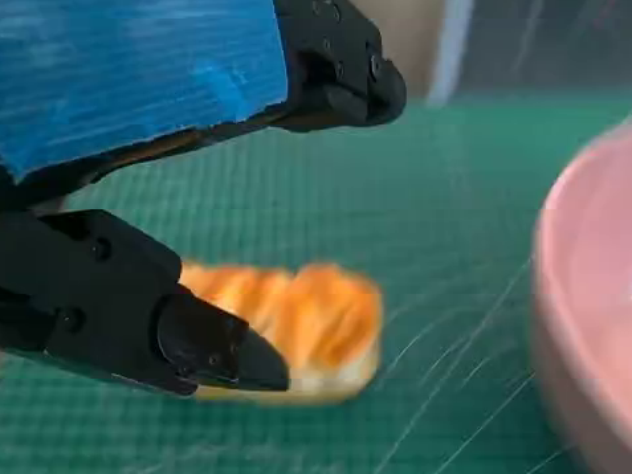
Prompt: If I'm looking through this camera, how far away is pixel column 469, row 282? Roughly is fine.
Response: 12 in

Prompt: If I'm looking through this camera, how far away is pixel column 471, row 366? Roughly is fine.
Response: 10 in

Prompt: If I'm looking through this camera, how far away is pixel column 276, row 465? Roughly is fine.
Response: 9 in

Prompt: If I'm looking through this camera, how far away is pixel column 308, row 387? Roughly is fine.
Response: 9 in

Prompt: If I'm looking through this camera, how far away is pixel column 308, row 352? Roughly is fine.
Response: 9 in

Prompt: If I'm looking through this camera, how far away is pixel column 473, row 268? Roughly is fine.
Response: 12 in

